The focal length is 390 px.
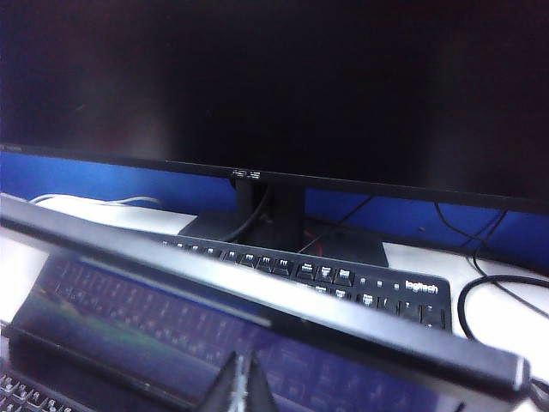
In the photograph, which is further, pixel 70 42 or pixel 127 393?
pixel 70 42

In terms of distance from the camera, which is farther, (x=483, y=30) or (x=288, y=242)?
(x=288, y=242)

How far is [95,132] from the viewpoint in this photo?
0.395 m

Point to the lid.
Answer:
(257, 287)

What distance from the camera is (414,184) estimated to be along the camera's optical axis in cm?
31.4

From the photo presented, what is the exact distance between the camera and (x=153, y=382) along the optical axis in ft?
0.932

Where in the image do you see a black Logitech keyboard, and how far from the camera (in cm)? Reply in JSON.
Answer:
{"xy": [344, 279], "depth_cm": 38.9}

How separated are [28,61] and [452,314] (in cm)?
48.0

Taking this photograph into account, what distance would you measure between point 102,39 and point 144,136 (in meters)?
0.090

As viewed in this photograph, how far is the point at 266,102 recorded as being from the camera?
32.0 centimetres

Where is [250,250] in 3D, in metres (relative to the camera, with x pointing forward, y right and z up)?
(0.432, -0.032, -0.050)

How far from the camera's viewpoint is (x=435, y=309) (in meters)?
0.358

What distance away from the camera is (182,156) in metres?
0.375

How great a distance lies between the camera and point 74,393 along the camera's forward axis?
30.4 centimetres

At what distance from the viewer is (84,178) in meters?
0.631

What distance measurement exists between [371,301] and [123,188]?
0.429 meters

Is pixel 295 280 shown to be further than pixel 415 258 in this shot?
No

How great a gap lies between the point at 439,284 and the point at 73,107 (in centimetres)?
40.0

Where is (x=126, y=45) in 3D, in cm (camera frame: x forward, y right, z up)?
(33.4, -13.0, 13.5)
